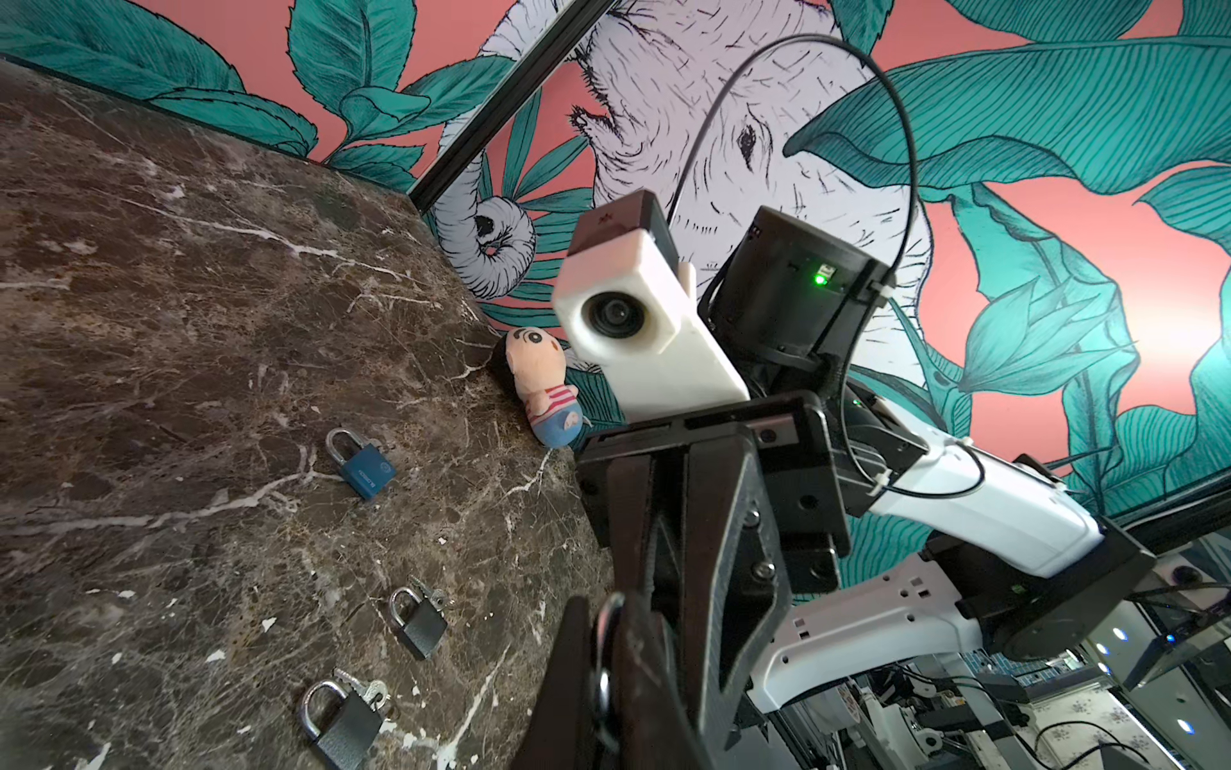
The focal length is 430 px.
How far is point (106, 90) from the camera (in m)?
0.392
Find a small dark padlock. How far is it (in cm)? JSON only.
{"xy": [420, 632], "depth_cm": 33.4}
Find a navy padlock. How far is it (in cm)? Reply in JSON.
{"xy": [369, 471], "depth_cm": 37.1}
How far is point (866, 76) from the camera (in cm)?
58.8
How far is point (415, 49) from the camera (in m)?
0.582
